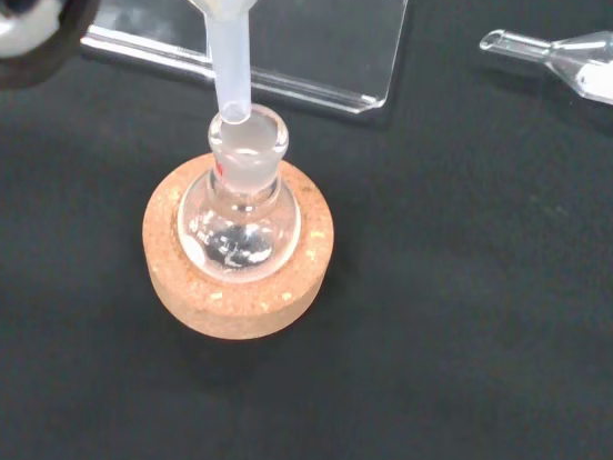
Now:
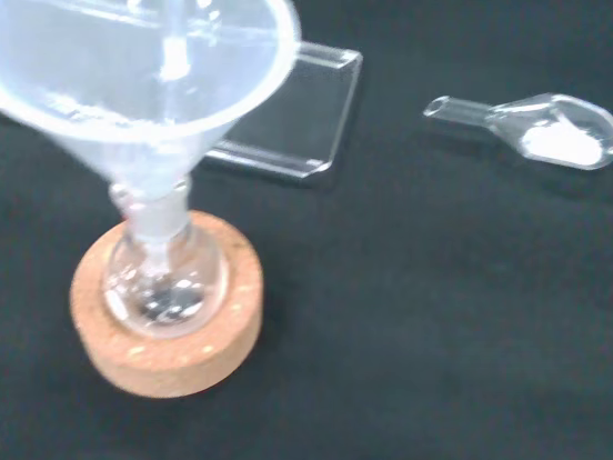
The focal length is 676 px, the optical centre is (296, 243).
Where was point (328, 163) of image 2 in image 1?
[383, 100]
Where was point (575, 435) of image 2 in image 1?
out of view
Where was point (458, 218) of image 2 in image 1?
[514, 159]
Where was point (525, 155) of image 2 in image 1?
[581, 93]
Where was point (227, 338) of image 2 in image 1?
[303, 284]
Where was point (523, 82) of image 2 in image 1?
[575, 15]
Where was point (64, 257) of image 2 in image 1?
[121, 195]
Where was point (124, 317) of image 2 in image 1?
[202, 262]
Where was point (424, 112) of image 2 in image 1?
[480, 46]
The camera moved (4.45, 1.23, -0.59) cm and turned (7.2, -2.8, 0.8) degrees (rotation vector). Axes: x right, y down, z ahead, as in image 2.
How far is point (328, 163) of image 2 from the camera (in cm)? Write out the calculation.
In image 1: (383, 100)
Lens distortion: small
With the camera's turn undone = (383, 100) rotated by (-7.2, 2.8, -0.8) degrees = (414, 185)
Shift in x = 414 - 328 = 86 px
Pixels from centre = 414 - 296 = 118 px
Depth = (focal length × move right - pixels from centre × move ahead) / shift = (676 × 4.45 - 118 × (-0.59)) / 86 = (3008.2 - (-69.62)) / 86 = 3077.82 / 86 = 35.8 cm
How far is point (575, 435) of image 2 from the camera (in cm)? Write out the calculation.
In image 1: out of view, so can't triangulate
Depth ≈ 29.0 cm
